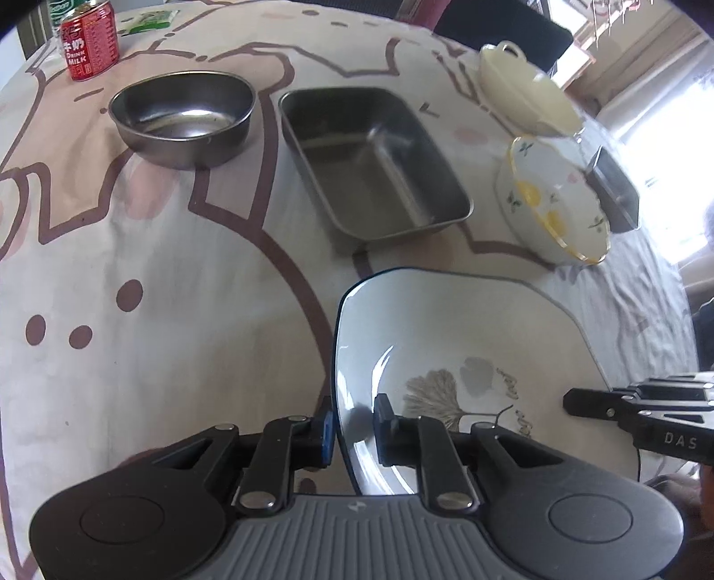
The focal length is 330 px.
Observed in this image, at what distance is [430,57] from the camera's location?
0.35 m

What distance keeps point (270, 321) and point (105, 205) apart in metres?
0.16

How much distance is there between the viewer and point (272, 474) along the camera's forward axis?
68 millimetres

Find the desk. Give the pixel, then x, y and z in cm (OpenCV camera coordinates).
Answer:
(156, 277), at (-12.9, -3.1, 18.7)

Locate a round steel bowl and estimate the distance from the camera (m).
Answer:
[183, 118], 0.216 m

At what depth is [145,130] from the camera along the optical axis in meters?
0.20

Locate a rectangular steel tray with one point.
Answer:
(375,161)

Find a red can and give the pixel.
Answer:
(89, 40)

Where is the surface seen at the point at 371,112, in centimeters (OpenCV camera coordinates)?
(1.4, -18.4, 24.5)

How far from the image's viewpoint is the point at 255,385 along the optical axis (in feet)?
0.63

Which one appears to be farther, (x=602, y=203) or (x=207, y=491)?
(x=602, y=203)

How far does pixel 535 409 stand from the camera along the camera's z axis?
19.5 centimetres

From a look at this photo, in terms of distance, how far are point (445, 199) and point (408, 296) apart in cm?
9.5

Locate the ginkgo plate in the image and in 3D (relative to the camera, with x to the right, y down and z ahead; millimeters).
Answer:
(469,338), at (72, 8, 203)

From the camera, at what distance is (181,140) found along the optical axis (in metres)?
0.17

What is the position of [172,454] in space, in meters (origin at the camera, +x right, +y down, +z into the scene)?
(-0.047, 0.033, 0.072)

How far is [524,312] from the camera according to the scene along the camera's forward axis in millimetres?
208

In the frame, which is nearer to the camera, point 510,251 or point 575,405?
point 575,405

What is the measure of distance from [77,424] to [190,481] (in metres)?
0.17

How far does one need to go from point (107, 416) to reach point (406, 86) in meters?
0.42

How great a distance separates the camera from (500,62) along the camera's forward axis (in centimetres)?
34.4

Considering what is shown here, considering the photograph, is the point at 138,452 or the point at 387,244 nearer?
the point at 138,452
